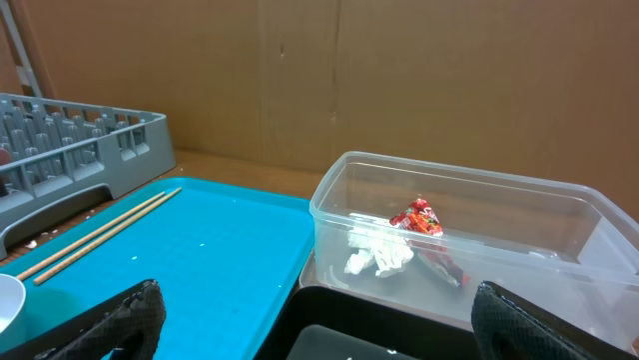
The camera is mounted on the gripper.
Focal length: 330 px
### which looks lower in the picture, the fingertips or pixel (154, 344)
pixel (154, 344)

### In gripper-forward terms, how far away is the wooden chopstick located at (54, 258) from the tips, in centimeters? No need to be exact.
23 centimeters

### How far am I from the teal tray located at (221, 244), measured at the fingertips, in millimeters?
351 millimeters

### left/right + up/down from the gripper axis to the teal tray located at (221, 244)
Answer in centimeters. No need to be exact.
13 centimeters to the left / 18 centimeters down

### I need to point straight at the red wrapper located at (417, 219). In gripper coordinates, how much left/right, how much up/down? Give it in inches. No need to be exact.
5 inches to the right / 6 inches down

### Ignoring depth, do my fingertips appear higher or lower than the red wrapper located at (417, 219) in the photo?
lower

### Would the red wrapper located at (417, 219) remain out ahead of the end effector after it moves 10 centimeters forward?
yep

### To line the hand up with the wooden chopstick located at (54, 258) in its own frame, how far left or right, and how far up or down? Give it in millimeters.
307 millimeters to the left / 168 millimeters down

